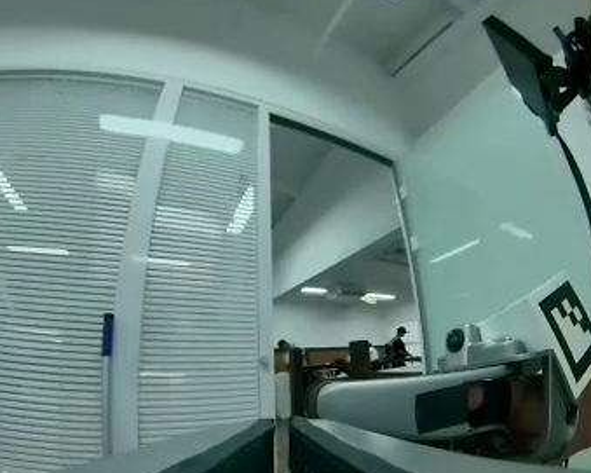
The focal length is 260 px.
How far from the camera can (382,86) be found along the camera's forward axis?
212.3cm

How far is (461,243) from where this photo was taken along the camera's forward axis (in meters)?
1.25

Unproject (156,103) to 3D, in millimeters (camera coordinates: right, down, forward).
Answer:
(-639, -654, 1124)

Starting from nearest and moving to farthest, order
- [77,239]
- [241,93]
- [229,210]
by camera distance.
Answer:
[77,239] → [229,210] → [241,93]

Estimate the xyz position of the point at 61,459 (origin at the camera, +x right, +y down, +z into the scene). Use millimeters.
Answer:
(-700, 640, 429)

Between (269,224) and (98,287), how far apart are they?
27.42 inches

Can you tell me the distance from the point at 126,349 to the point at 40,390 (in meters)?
0.31

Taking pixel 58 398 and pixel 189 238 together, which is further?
pixel 189 238

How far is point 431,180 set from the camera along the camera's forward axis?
145.0 cm

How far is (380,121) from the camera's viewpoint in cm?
182.4

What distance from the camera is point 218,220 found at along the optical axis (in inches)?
40.02

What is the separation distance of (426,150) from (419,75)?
1250 millimetres

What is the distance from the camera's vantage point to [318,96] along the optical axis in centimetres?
160.0

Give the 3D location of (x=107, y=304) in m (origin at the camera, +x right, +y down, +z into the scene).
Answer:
(-0.609, 0.202, 0.709)

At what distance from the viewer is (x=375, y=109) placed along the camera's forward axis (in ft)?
6.14

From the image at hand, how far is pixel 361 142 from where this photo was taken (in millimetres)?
1606

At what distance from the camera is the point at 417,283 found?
142.6 centimetres

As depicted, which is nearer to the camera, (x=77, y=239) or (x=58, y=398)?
(x=58, y=398)

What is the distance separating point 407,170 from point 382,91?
90.4cm

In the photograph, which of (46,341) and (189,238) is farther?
(189,238)

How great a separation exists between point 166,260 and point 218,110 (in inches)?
32.24

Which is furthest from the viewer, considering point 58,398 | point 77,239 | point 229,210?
point 229,210

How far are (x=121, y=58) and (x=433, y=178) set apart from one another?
181.3 cm
